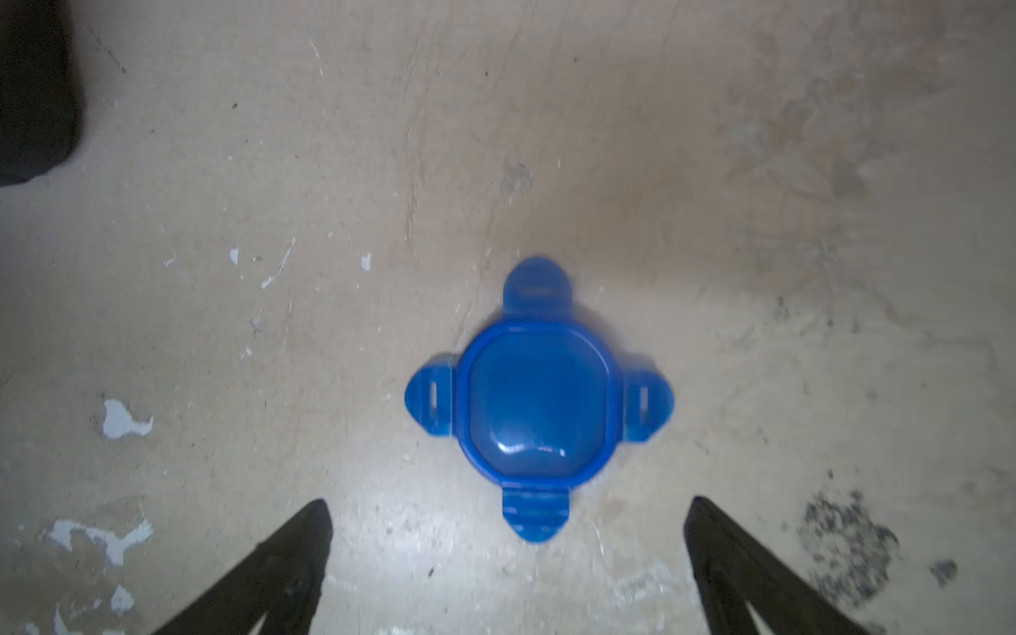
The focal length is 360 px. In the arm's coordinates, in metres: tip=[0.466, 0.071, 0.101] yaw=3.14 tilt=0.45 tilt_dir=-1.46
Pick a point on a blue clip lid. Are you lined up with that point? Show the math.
Blue clip lid: pixel (537, 402)
Spot straight below the gripper: (516, 422)
Error right in the image ≈ 0.010 m
Error up in the image ≈ 0.010 m
Image right, in the arm's axes = (cos(yaw), sin(yaw)) = (cos(3.14), sin(3.14)) = (-1.000, 0.002)
Image up, in the arm's axes = (-sin(yaw), cos(yaw)) = (-0.002, -1.000)
Move = error right · image right + error up · image up = 0.010 · (-1.000, 0.002) + 0.010 · (-0.002, -1.000) = (-0.010, -0.010) m
New position = tip + move = (0.466, 0.071) + (-0.010, -0.010) = (0.456, 0.061) m
Length of the move = √((-0.010)² + (-0.010)²) = 0.014 m
Lined up (within 0.02 m)? 0.014 < 0.02, so yes
